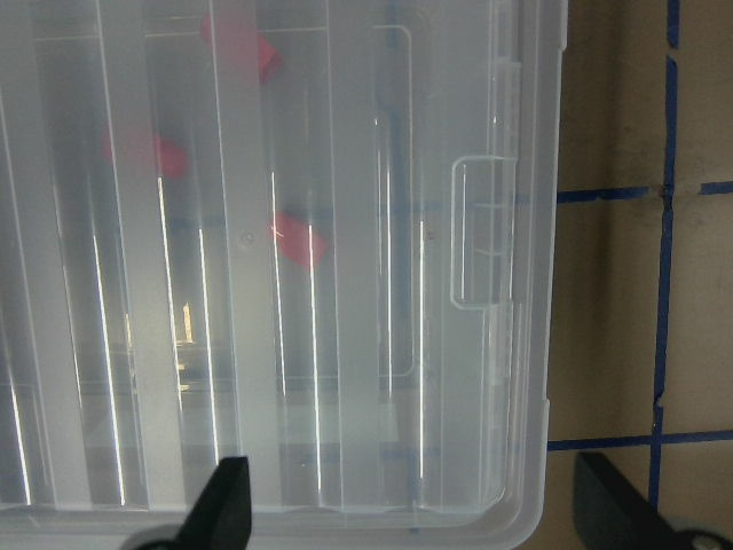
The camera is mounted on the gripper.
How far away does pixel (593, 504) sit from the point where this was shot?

Roughly 13.2 cm from the viewpoint.

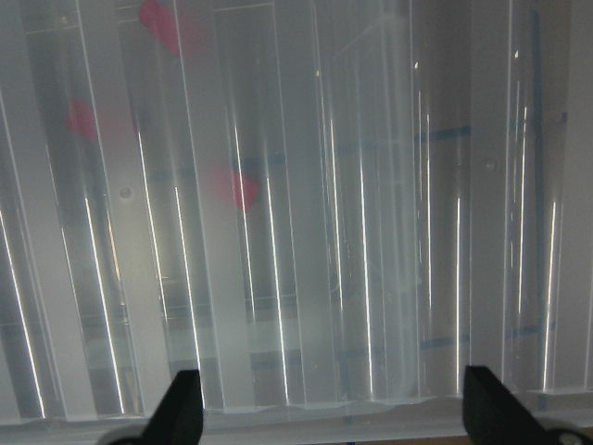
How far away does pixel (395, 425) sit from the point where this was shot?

Roughly 33.0 cm from the viewpoint.

